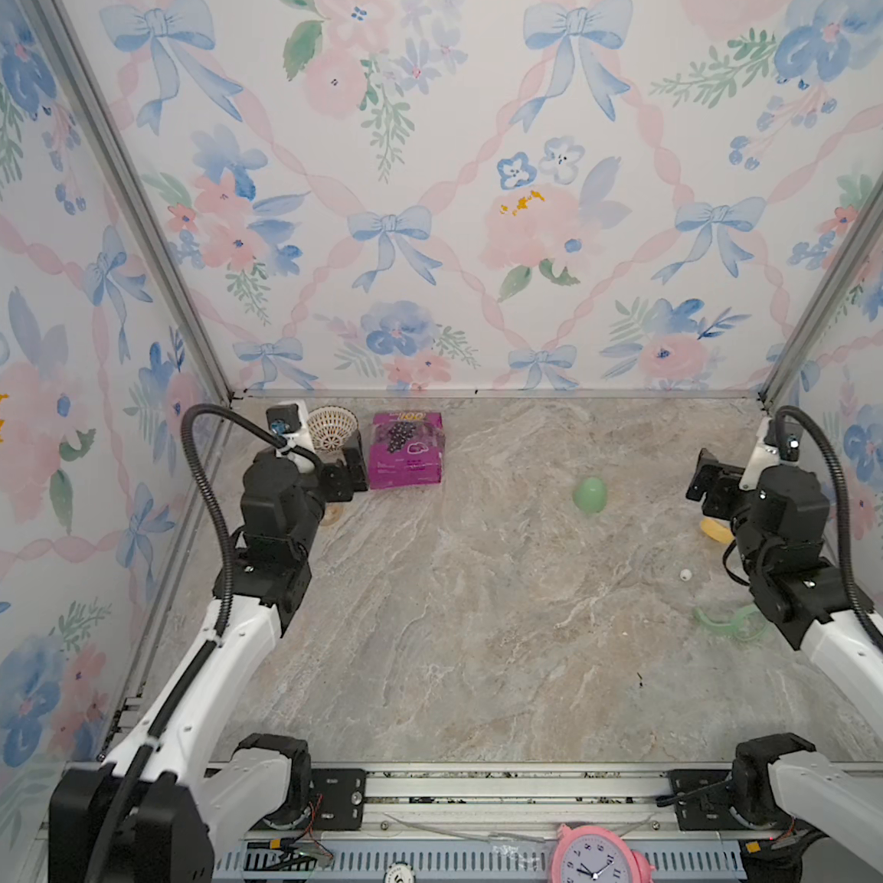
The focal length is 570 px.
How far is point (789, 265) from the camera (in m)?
1.038
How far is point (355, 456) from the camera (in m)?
0.717
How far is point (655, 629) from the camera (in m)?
0.912
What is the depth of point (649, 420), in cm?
119.9
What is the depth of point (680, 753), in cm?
80.0
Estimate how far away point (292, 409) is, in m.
0.657
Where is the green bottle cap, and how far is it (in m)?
(590, 494), 1.044 m
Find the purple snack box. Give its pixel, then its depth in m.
(407, 448), 1.057 m
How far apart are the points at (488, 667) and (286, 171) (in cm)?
83.9
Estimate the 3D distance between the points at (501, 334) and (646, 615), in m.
0.598
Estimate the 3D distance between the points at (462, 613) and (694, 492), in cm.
40.9
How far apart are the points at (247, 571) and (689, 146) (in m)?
0.884
